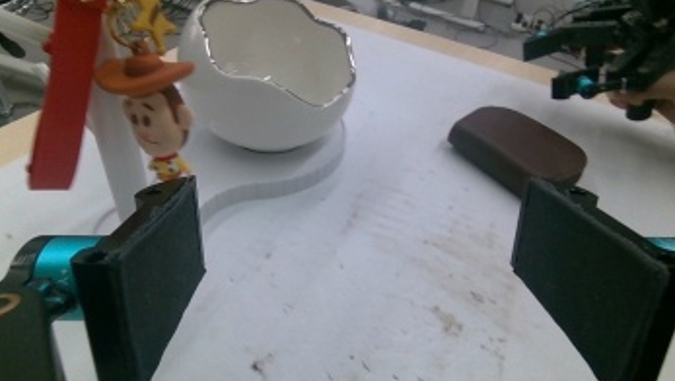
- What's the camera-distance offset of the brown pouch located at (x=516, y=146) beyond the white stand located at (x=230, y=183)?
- The depth of the brown pouch located at (x=516, y=146) exceeds that of the white stand located at (x=230, y=183) by 0.07 meters.
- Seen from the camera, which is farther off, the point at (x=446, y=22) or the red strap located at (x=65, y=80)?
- Of the pair the point at (x=446, y=22) and the red strap located at (x=65, y=80), the one farther out is the point at (x=446, y=22).
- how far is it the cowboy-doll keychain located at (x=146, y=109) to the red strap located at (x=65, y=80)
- Taking depth into account, the cowboy-doll keychain located at (x=146, y=109) and the red strap located at (x=65, y=80) are 0.03 meters apart.
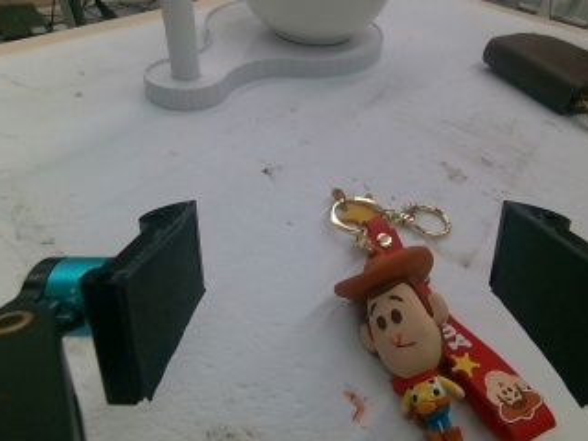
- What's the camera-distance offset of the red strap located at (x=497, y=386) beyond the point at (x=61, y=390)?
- The depth of the red strap located at (x=497, y=386) exceeds that of the point at (x=61, y=390) by 0.08 meters.
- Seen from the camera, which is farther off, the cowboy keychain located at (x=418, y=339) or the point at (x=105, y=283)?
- Of the pair the cowboy keychain located at (x=418, y=339) and the point at (x=105, y=283), the one farther out is the cowboy keychain located at (x=418, y=339).
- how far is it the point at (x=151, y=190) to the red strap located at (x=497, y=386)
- Taking depth into account, the point at (x=151, y=190) and the red strap located at (x=497, y=386) are 0.18 meters apart.
